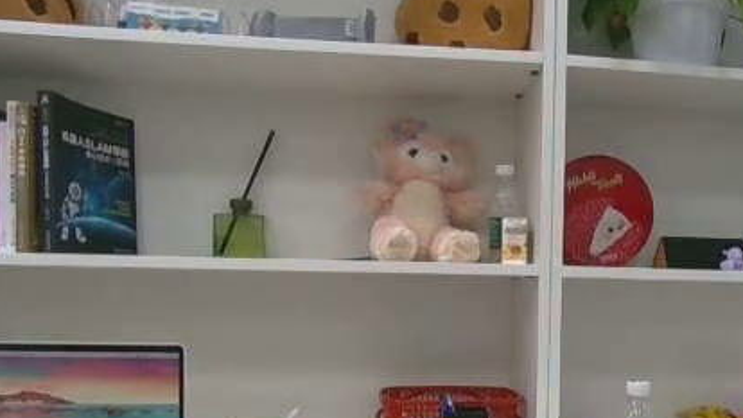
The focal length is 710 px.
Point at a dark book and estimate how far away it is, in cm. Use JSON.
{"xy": [88, 144], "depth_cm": 116.3}
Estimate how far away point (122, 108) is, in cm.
126.4
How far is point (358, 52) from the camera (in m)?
1.089
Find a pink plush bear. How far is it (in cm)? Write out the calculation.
Pixel: (422, 201)
Endpoints: (367, 188), (476, 191)
Span in pixels = √((476 − 367)² + (191 − 188)²) = 109 px
Actual span ≈ 19.5 cm
Depth = focal length × actual span / span in pixels = 710 × 19.5 / 109 = 127.0 cm
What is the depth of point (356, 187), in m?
1.317
